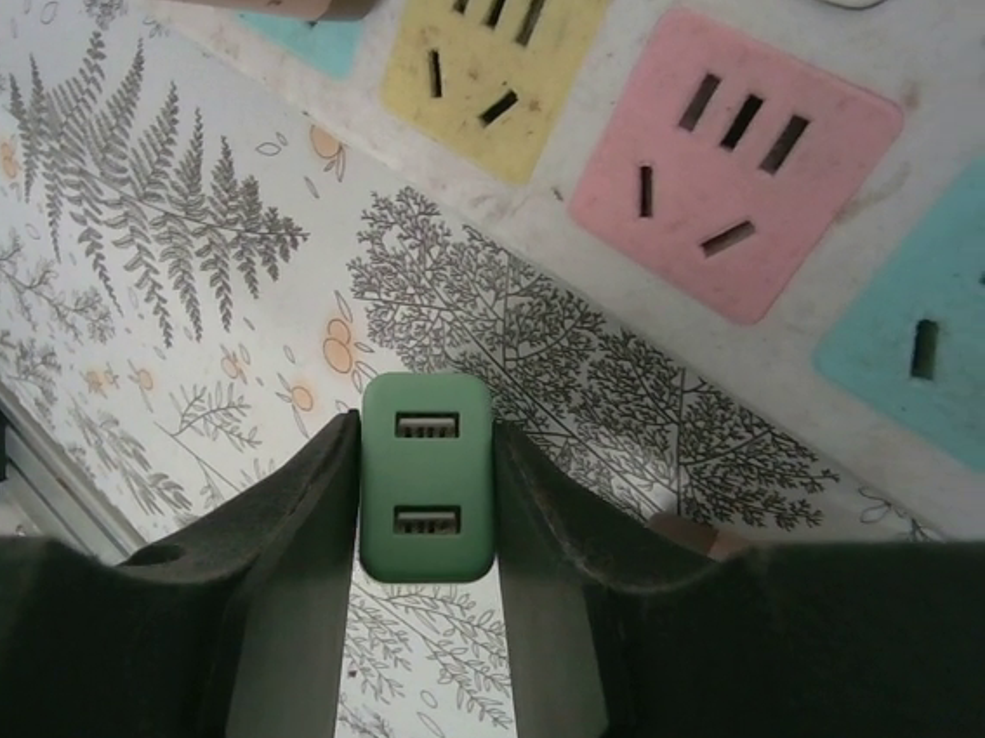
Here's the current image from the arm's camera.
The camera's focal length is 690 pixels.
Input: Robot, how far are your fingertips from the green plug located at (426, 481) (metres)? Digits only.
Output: 0.023
